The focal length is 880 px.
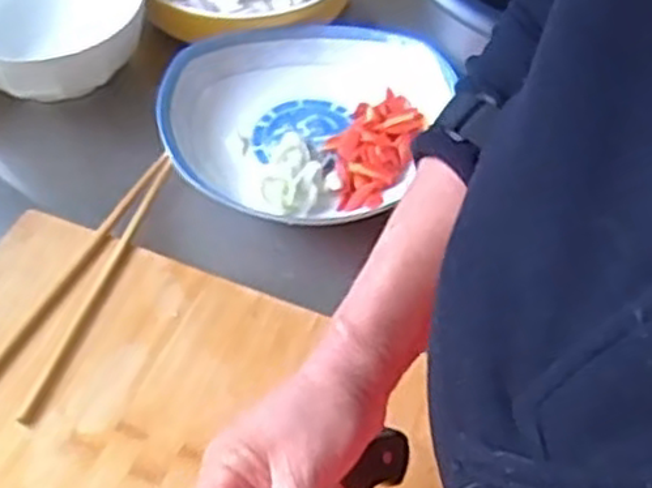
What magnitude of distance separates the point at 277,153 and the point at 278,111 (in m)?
0.055

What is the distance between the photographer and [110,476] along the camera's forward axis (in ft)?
1.633

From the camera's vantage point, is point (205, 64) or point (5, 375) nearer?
point (5, 375)

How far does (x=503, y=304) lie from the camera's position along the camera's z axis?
0.717 ft

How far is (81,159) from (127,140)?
38mm

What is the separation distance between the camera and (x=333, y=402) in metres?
0.396

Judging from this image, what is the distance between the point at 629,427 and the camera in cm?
18.0

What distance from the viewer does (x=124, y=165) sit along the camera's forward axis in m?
0.689

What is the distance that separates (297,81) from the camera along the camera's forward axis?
0.700m

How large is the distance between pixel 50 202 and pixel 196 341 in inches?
8.41

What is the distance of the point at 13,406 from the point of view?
517mm

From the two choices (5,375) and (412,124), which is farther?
(412,124)

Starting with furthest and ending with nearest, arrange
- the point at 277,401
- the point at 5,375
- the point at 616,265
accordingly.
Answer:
the point at 5,375 → the point at 277,401 → the point at 616,265

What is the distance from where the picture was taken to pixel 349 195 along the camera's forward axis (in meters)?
0.626

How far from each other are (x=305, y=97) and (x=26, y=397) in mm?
314

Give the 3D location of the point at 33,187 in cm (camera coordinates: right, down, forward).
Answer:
(-22.6, -4.4, 68.1)

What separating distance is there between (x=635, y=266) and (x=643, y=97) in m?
0.042

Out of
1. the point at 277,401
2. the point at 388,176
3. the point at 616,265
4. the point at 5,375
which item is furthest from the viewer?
the point at 388,176

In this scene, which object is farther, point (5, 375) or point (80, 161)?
point (80, 161)

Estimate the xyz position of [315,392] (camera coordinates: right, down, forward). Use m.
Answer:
(-0.005, 0.068, 0.399)

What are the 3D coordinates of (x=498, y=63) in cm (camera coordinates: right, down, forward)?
(8.2, -8.6, 41.5)

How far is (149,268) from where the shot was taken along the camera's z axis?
1.900 ft
